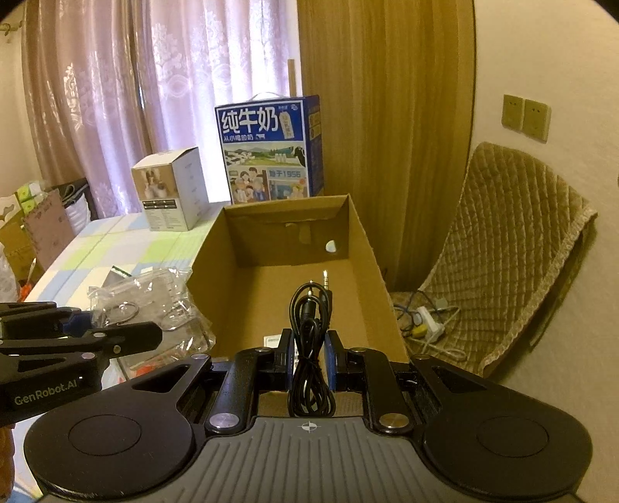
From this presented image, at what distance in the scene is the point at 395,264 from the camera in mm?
979

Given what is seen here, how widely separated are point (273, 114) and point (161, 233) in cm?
40.1

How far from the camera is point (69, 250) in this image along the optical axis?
646 mm

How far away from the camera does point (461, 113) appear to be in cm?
66.7

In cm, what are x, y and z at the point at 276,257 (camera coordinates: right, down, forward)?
(-5.6, -2.1, 51.7)

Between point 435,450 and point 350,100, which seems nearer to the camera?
point 435,450

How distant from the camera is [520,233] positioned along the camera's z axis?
500mm

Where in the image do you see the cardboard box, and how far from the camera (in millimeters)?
[368,253], 337 millimeters

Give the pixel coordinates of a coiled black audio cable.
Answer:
[312, 309]

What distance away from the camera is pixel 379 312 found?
11.82 inches

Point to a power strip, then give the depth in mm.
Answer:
(425, 329), 749 mm

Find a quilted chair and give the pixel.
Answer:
[513, 248]

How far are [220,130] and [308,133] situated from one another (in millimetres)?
214

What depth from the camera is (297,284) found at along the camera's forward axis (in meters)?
0.484

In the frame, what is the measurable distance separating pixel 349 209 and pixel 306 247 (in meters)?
0.105

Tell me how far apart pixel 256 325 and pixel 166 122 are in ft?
4.657

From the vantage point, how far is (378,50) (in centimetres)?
56.4

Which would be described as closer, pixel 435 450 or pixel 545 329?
pixel 435 450

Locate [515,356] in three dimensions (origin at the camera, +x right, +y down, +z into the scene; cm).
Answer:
(54.7, 23.1, 59.6)

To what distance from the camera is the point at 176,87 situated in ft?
3.985
